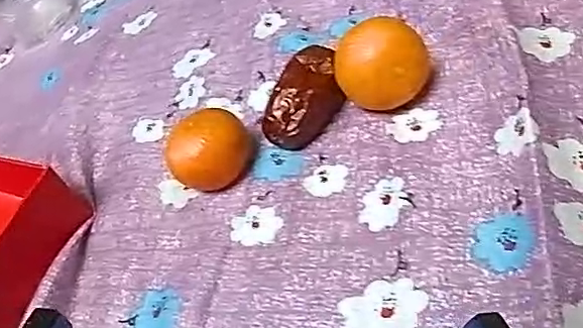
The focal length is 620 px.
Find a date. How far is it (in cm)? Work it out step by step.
Position in the image: (301, 83)
Opposite edges: (278, 147), (334, 50)
Size in pixels = sqrt((334 - 278)^2 + (147 - 50)^2) = 112 px
Physical size: about 4.5 cm
Depth = focal length * physical size / size in pixels = 620 * 4.5 / 112 = 24.9 cm
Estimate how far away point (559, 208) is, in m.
0.173
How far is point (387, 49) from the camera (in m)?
0.220
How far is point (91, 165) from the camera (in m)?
0.305
